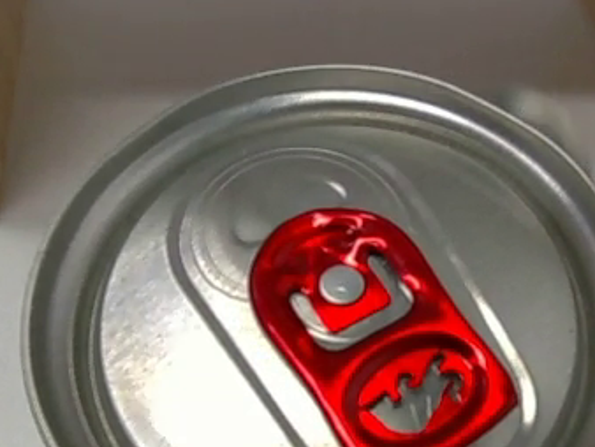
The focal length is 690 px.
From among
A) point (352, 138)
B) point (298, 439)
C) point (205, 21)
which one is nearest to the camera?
point (298, 439)

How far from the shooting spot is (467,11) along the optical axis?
1.578 feet

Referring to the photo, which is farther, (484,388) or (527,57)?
(527,57)

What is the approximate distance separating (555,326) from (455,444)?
0.02 metres

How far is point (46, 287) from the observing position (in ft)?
0.29

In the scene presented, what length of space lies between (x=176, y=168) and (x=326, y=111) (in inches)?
0.88

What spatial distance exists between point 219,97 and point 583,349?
0.197 feet

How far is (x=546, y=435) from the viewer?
7.3 cm

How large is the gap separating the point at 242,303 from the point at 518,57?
42.1 cm

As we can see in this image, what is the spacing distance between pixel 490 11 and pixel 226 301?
17.76 inches

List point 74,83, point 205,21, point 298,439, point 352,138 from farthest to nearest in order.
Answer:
point 205,21
point 74,83
point 352,138
point 298,439

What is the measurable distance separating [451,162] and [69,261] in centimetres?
5.1

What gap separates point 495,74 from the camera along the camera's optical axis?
17.55 inches

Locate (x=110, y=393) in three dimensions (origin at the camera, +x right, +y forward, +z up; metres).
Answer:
(-0.021, 0.080, -0.020)

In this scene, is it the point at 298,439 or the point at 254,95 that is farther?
the point at 254,95

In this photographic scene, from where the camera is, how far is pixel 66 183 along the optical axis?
373 mm

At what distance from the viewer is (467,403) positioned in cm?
7.4

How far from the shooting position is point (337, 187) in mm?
92

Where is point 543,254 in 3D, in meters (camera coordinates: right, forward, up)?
(0.031, 0.085, -0.004)

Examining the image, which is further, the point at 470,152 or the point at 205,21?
the point at 205,21

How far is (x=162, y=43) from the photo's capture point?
1.446 feet

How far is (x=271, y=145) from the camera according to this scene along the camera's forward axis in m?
0.10

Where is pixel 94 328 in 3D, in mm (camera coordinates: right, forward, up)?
(-24, 85, -13)
